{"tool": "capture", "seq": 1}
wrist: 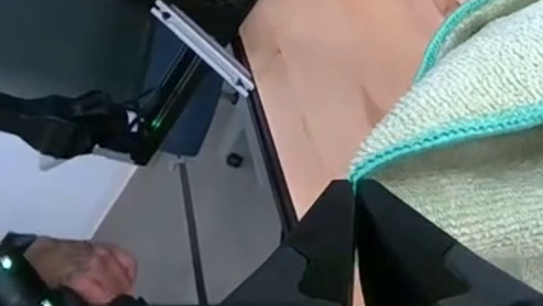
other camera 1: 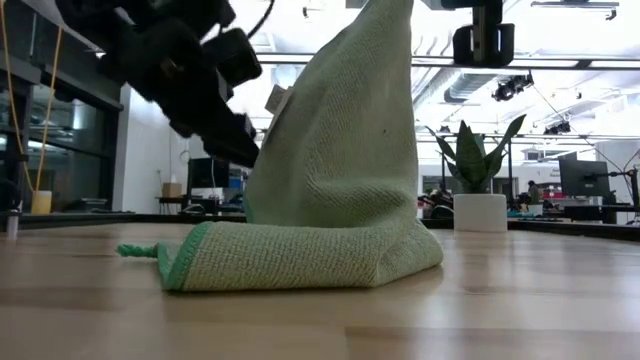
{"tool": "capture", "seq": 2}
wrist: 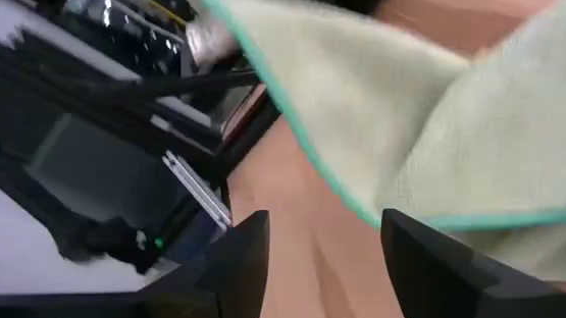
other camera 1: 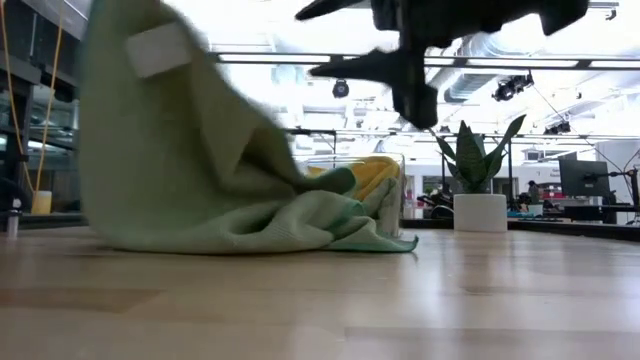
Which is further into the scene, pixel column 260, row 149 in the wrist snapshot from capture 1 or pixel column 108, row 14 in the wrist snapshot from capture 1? pixel column 108, row 14 in the wrist snapshot from capture 1
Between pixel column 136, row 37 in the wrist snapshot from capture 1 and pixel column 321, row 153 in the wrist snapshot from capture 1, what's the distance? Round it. roughly 5ft
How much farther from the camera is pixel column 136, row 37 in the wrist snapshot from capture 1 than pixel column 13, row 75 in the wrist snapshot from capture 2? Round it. 4ft
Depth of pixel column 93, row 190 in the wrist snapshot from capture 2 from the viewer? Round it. roughly 5ft
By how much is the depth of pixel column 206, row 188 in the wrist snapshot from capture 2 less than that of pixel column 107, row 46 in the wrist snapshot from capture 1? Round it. 4ft
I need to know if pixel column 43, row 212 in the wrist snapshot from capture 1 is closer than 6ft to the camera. no
